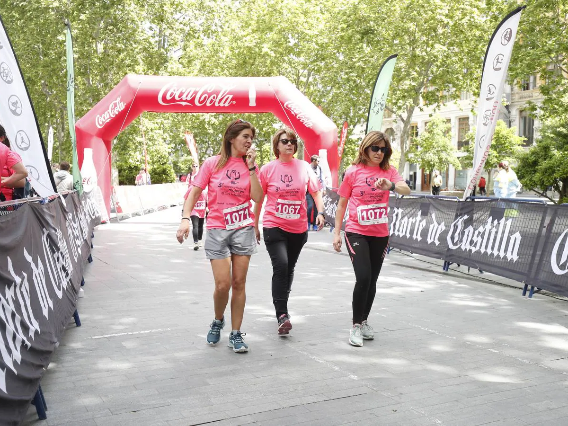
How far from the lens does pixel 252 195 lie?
5.59m

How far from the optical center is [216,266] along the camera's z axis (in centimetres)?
548

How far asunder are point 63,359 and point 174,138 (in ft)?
133

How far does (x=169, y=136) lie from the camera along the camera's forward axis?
41484 mm

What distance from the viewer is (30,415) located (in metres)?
3.98

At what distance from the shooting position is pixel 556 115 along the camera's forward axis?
27009mm

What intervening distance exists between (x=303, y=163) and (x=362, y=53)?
28.0m

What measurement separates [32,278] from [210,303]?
10.9 ft

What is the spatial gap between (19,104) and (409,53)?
2658 cm

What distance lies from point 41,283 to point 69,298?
4.03 ft

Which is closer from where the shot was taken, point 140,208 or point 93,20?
point 140,208

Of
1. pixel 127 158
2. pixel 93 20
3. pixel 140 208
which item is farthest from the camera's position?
pixel 127 158

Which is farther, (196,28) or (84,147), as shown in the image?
(196,28)

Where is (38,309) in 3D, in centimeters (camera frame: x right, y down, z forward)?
(-165, 65, 436)

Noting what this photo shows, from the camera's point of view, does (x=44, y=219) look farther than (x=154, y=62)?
No

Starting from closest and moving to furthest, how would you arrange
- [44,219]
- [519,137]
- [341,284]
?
[44,219] < [341,284] < [519,137]

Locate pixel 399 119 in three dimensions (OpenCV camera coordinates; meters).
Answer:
(12.12, -9.83, 68.53)

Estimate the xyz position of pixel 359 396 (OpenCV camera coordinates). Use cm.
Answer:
(50, 123, 435)

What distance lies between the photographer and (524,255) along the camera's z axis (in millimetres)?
8335

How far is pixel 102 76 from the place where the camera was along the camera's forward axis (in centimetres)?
3226

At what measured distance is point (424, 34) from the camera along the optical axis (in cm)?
3126

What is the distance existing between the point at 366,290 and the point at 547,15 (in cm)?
2501

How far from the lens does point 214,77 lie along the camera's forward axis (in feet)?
62.0
